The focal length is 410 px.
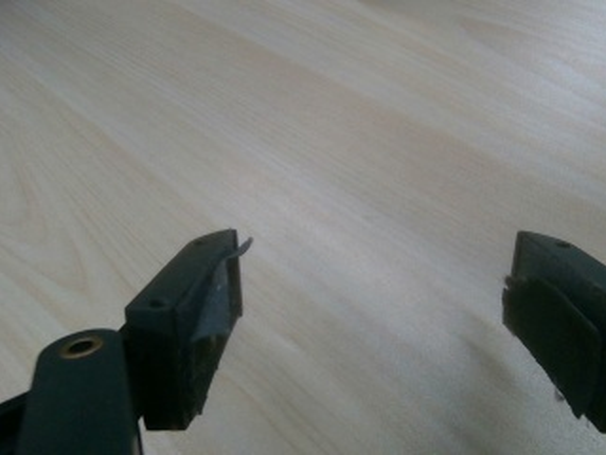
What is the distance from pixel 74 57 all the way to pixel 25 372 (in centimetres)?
16.0

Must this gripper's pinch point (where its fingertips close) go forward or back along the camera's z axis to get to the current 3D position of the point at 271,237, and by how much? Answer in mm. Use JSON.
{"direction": "forward", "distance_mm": 37}

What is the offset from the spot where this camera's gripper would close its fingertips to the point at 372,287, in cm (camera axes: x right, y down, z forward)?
(0.5, 1.3, 2.1)

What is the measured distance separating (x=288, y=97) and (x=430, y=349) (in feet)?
0.392

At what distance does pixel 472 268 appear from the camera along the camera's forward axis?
129mm

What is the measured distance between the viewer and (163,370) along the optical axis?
2.53 inches

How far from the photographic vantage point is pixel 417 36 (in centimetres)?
18.6

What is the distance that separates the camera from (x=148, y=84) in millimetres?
201

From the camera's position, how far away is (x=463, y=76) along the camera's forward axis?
0.556 feet

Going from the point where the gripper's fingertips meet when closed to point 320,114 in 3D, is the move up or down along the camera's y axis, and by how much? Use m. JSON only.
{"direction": "up", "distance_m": 0.054}

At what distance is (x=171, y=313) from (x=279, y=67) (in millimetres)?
156

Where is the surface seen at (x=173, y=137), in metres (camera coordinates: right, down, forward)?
(-0.055, -0.039, 0.181)

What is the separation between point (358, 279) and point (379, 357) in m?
0.026

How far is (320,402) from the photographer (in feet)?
0.389

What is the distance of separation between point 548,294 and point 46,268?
0.165m

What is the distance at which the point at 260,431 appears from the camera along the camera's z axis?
4.65 inches

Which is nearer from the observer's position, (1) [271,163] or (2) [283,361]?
(2) [283,361]

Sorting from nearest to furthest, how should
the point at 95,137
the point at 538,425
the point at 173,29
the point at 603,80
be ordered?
the point at 538,425, the point at 603,80, the point at 95,137, the point at 173,29

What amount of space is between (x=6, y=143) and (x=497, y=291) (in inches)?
8.52

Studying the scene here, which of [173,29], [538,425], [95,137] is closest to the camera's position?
[538,425]

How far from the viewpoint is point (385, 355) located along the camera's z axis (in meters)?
0.121

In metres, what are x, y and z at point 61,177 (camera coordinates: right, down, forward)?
(-0.101, -0.021, 0.181)

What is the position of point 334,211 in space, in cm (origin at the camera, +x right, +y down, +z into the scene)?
(1.2, -0.6, 14.9)

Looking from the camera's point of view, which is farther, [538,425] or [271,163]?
[271,163]

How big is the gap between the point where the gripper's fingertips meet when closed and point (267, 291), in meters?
0.043

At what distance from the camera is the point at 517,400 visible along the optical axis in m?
0.109

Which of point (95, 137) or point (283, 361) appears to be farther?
point (95, 137)
